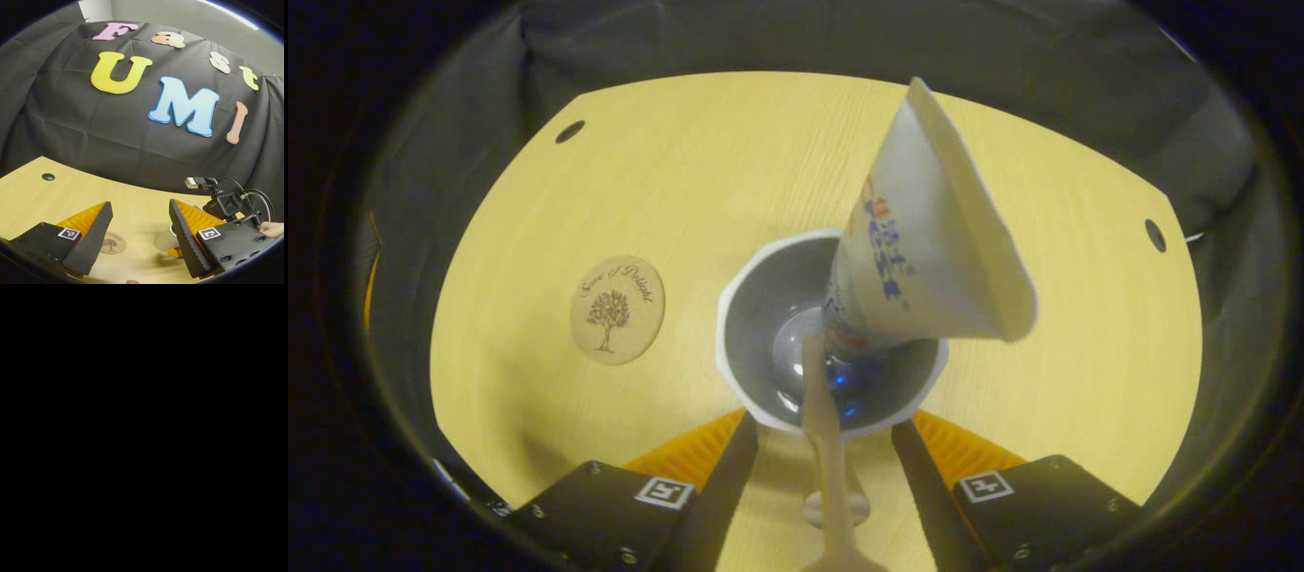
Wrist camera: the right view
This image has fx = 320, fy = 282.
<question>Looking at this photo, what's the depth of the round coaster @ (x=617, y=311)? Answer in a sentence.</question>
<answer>From the viewpoint of this photo, the round coaster @ (x=617, y=311) is 20 centimeters away.</answer>
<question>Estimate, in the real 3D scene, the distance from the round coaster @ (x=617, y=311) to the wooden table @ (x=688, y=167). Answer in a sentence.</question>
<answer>The distance from the round coaster @ (x=617, y=311) to the wooden table @ (x=688, y=167) is 15 centimeters.</answer>
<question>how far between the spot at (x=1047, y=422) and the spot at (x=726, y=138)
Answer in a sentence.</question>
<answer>A straight line from the spot at (x=1047, y=422) to the spot at (x=726, y=138) would be 38 centimeters long.</answer>
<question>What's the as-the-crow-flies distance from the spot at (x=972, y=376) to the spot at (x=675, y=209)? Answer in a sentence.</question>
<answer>Taking depth into account, the spot at (x=972, y=376) and the spot at (x=675, y=209) are 26 centimeters apart.</answer>
